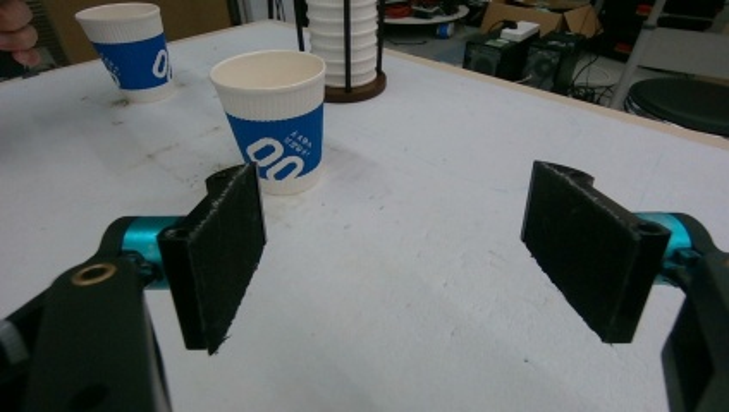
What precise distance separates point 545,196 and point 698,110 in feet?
3.606

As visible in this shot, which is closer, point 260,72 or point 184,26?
point 260,72

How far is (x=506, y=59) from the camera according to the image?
159.1 centimetres

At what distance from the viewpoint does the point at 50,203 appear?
290 millimetres

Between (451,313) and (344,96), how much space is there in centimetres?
28.8

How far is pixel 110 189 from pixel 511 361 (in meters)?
0.318

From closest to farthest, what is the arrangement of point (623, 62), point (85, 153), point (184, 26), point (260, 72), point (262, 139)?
point (262, 139), point (260, 72), point (85, 153), point (184, 26), point (623, 62)

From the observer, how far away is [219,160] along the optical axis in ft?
1.100

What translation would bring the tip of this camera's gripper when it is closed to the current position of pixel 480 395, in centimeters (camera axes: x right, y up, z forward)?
(4.6, -8.4, 6.4)

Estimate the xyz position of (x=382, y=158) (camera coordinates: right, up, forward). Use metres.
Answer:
(0.016, 0.042, 0.335)

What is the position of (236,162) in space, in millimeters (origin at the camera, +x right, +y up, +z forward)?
(-114, 39, 333)

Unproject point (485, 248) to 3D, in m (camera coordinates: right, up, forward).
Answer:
(0.081, -0.029, 0.250)

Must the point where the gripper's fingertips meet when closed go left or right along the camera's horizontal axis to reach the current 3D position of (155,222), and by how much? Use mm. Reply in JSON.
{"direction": "left", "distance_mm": 56}

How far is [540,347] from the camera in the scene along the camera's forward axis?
195mm

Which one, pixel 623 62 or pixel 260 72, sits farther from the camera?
pixel 623 62

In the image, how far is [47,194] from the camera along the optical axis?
11.78 inches

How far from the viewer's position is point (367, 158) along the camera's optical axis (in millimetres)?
335

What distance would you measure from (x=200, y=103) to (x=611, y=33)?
2.733 metres

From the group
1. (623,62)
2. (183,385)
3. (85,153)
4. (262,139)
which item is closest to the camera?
(183,385)

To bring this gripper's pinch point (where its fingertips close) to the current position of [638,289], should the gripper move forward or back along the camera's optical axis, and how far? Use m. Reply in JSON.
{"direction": "back", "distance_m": 0.042}

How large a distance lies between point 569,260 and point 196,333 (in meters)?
0.086

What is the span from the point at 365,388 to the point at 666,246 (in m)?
0.148

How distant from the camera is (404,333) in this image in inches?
7.93

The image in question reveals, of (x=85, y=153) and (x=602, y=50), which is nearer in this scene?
(x=85, y=153)

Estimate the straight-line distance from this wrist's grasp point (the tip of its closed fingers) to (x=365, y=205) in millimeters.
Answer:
174

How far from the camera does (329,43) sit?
40.4 cm

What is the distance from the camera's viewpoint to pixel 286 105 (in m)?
0.242
